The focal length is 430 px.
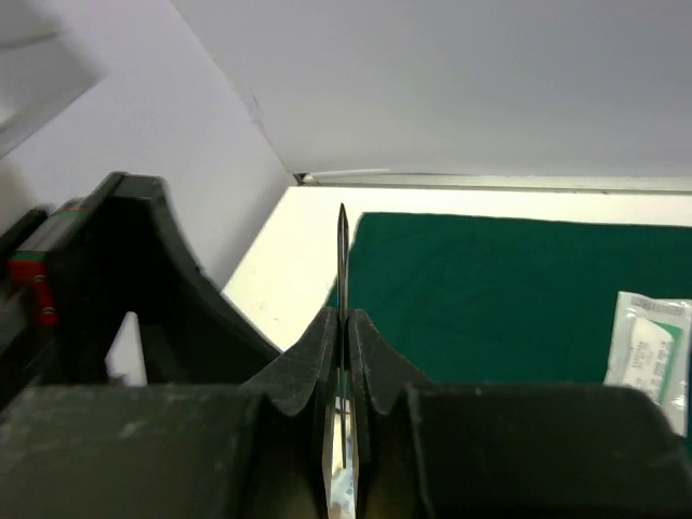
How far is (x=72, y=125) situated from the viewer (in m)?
0.517

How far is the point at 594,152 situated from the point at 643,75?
110mm

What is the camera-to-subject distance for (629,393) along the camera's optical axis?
0.034 metres

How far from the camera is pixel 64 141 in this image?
0.512 m

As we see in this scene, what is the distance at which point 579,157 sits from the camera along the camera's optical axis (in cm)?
52.4

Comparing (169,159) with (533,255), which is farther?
(169,159)

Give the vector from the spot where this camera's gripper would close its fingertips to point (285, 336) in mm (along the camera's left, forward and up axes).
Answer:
(75, 429, -88)

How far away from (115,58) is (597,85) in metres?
0.576

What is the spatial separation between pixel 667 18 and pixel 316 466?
1.566 feet

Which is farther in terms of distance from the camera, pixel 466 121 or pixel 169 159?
pixel 169 159

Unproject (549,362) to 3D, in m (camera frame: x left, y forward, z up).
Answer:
(-0.201, 0.413, -0.102)

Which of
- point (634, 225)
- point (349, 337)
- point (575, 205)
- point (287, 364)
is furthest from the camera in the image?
point (575, 205)

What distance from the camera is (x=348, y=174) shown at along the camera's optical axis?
0.764 m

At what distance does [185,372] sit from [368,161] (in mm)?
589

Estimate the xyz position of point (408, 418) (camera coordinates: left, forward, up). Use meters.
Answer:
(-0.005, 0.034, -0.013)

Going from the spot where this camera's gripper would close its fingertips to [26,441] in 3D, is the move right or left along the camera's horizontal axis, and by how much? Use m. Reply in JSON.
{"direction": "left", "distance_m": 0.021}

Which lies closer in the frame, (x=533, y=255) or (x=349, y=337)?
(x=349, y=337)

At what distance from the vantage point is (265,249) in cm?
71.5

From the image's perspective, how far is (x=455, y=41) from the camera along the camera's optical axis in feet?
1.545

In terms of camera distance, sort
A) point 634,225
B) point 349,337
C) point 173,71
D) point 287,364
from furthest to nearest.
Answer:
point 173,71 > point 634,225 > point 349,337 > point 287,364

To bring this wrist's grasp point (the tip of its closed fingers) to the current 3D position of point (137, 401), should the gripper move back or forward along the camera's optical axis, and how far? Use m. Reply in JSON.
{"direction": "back", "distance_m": 0.116}

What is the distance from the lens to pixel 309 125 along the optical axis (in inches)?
27.71

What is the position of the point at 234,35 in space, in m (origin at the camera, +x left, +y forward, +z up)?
(0.157, 0.606, 0.320)

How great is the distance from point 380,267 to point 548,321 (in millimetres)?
220

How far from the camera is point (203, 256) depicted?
708mm

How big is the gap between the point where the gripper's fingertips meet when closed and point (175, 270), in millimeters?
60

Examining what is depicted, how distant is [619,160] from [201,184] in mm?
584
